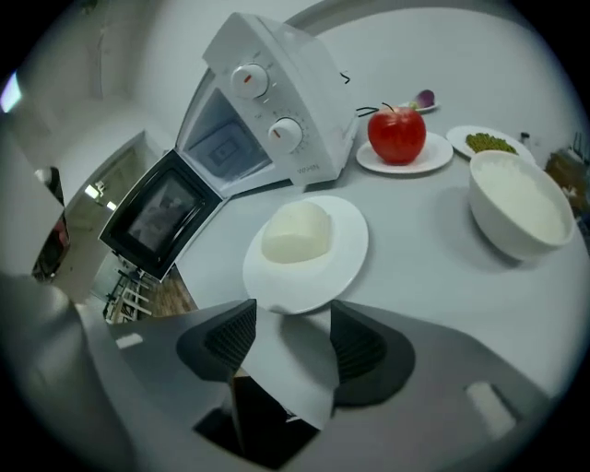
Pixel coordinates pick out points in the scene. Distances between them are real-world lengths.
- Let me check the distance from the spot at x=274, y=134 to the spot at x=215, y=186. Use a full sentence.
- The 3D distance between the spot at x=274, y=134 and the spot at x=215, y=186 comes to 36.3 centimeters.
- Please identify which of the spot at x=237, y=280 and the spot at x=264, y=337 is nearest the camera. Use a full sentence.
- Weighing the spot at x=237, y=280 against the spot at x=264, y=337 for camera distance, the nearer is the spot at x=264, y=337.
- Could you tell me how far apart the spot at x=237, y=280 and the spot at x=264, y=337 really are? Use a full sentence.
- The spot at x=237, y=280 and the spot at x=264, y=337 sit about 9.4 centimeters from each other.
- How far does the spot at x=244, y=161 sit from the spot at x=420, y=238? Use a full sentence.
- The distance from the spot at x=420, y=238 to the spot at x=244, y=161 is 57.2 centimeters.
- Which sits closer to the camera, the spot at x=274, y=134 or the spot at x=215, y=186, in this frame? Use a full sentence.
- The spot at x=274, y=134 and the spot at x=215, y=186 differ in depth, and the closer of them is the spot at x=274, y=134.
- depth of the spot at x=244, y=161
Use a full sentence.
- The camera is separated from the spot at x=244, y=161 by 49.0 centimeters.
